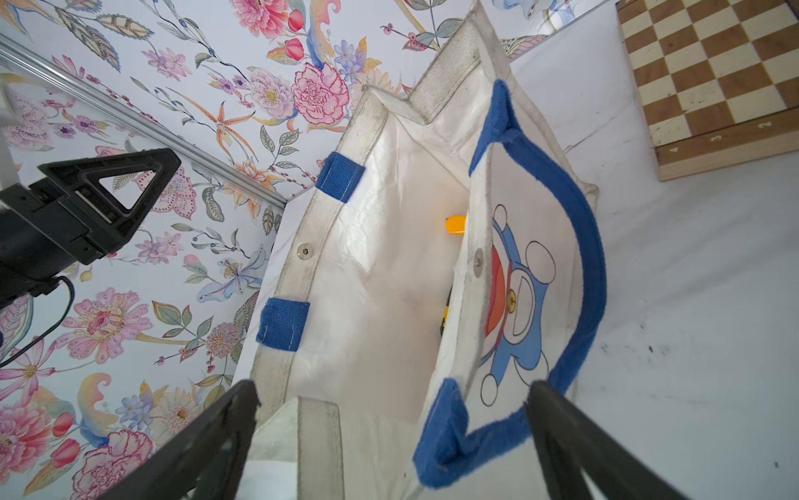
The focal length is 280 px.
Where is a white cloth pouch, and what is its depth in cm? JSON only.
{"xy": [395, 171], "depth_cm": 28.8}
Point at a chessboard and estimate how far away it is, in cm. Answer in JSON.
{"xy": [711, 53], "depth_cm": 26.5}
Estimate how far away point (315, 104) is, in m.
0.669
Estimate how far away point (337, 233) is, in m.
0.287
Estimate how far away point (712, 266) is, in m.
0.233
